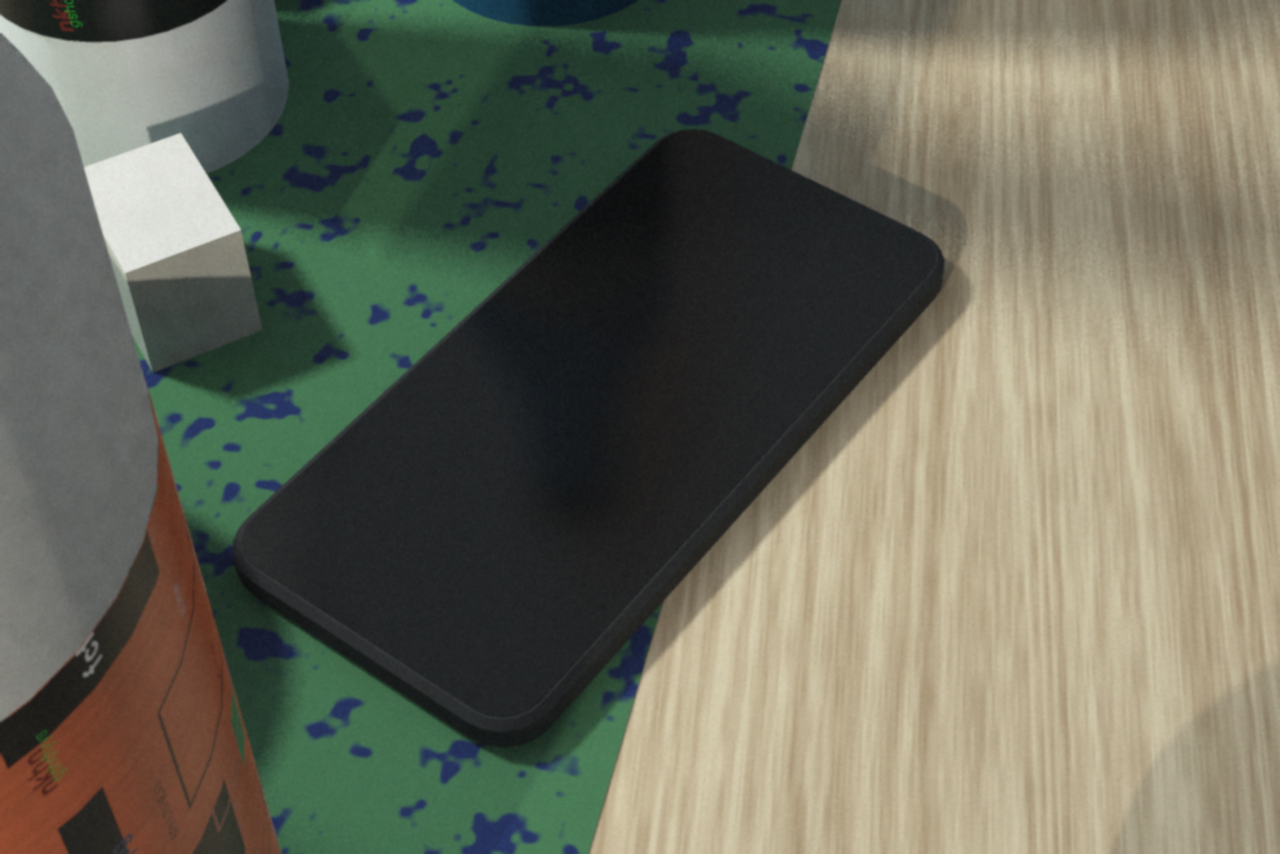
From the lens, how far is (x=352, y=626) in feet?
1.22

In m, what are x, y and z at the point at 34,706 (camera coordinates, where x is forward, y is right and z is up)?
(0.194, -0.056, -0.026)

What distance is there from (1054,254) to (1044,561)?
0.08m

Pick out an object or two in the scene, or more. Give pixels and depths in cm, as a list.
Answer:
- phone (587, 433): 39.9 cm

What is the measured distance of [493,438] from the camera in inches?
15.69

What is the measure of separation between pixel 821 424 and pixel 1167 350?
74mm

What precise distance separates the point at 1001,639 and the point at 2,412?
0.24 m

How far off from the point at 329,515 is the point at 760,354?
9.0cm

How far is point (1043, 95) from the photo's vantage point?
0.47 metres

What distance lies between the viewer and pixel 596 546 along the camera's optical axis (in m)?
0.38

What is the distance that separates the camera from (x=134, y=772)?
21.6cm

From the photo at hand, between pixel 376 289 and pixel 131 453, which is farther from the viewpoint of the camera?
pixel 376 289

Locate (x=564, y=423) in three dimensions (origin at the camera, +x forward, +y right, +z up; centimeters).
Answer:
(40.1, -1.4, 0.1)

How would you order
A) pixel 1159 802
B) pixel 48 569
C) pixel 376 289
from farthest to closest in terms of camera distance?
pixel 376 289, pixel 1159 802, pixel 48 569

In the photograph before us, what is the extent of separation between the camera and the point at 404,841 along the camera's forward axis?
0.35 metres

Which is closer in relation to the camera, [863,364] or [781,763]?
[781,763]

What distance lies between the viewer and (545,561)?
1.245 ft

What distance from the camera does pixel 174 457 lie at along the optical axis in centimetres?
40.7
